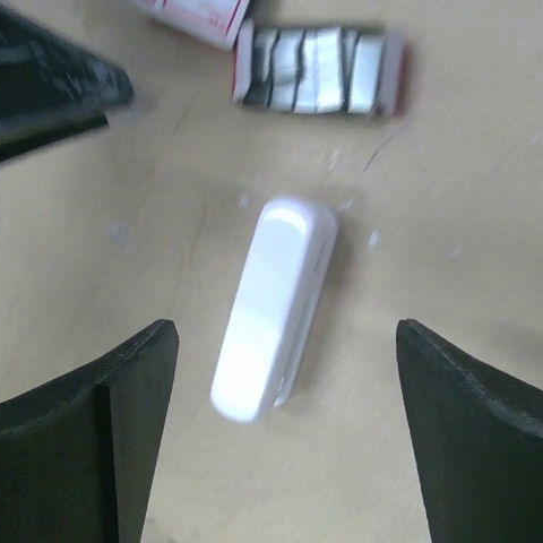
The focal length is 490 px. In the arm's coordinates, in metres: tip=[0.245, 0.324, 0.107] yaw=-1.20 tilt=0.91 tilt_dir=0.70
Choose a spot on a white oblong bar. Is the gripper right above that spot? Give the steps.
White oblong bar: at (275, 306)
Where the gripper would land: (364, 302)
Gap right in the picture ≈ -0.028 m
Gap up in the picture ≈ 0.001 m
Picture right, in the arm's axes = (cos(yaw), sin(yaw)) = (cos(-1.20), sin(-1.20)) = (0.362, -0.932)
Picture up, in the arm's axes = (-sin(yaw), cos(yaw)) = (0.932, 0.362)
Move = gap right × picture right + gap up × picture up = -0.028 × (0.362, -0.932) + 0.001 × (0.932, 0.362) = (-0.009, 0.026) m
Goal = tip + move = (0.245, 0.324) + (-0.009, 0.026) = (0.236, 0.350) m
Length of the move = √((-0.009)² + 0.026²) = 0.028 m
Lined up (within 0.02 m)? 0.028 ≥ 0.02, so no
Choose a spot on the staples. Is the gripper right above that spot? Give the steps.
Staples: at (322, 71)
Where the gripper would land: (364, 302)
Gap right in the picture ≈ -0.015 m
Gap up in the picture ≈ 0.108 m
Picture right, in the arm's axes = (cos(yaw), sin(yaw)) = (cos(-1.20), sin(-1.20)) = (0.362, -0.932)
Picture up, in the arm's axes = (-sin(yaw), cos(yaw)) = (0.932, 0.362)
Move = gap right × picture right + gap up × picture up = -0.015 × (0.362, -0.932) + 0.108 × (0.932, 0.362) = (0.095, 0.053) m
Goal = tip + move = (0.245, 0.324) + (0.095, 0.053) = (0.340, 0.377) m
Length of the move = √(0.095² + 0.053²) = 0.109 m
Lined up (within 0.02 m)? 0.109 ≥ 0.02, so no
